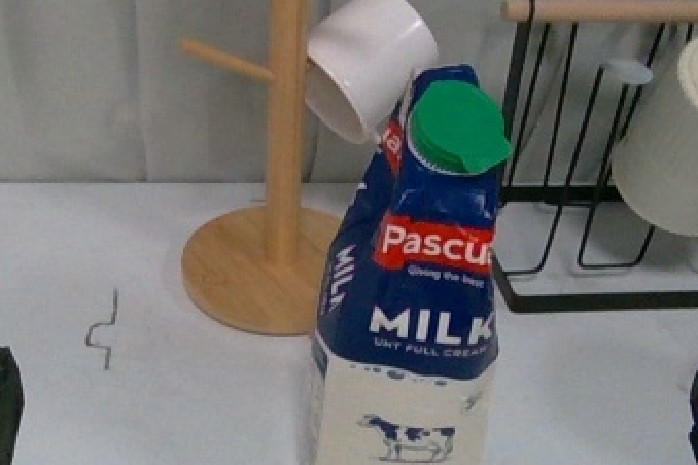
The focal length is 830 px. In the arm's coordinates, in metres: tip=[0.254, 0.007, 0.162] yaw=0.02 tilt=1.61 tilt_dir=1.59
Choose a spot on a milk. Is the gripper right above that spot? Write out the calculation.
Milk: pixel (412, 317)
Spot straight below the gripper: below the picture
Offset right in the picture: about 0.047 m
Offset up in the picture: about 0.153 m
Picture right, in the arm's axes = (cos(yaw), sin(yaw)) = (cos(0.02), sin(0.02)) = (1.000, 0.020)
Picture up, in the arm's axes = (-sin(yaw), cos(yaw)) = (-0.020, 1.000)
Move = offset right * picture right + offset up * picture up = 0.047 * (1.000, 0.020) + 0.153 * (-0.020, 1.000) = (0.044, 0.154) m
New position = tip + move = (0.254, 0.007) + (0.044, 0.154) = (0.298, 0.161) m
Length of the move = sqrt(0.044^2 + 0.154^2) = 0.160 m
Lined up (within 0.02 m)? 0.160 >= 0.02, so no
